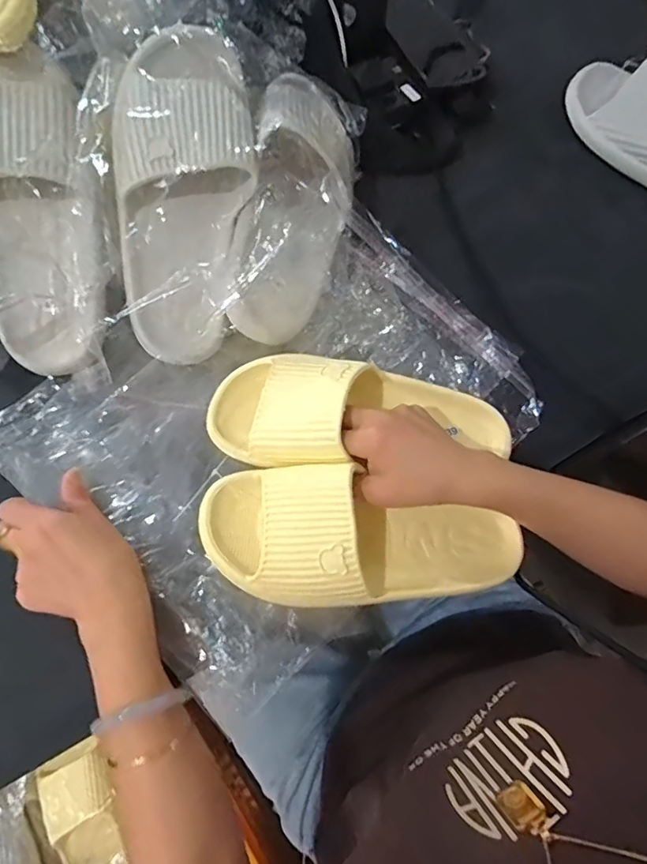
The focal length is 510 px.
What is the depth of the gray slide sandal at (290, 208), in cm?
46.3
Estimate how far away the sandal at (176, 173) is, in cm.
42.7
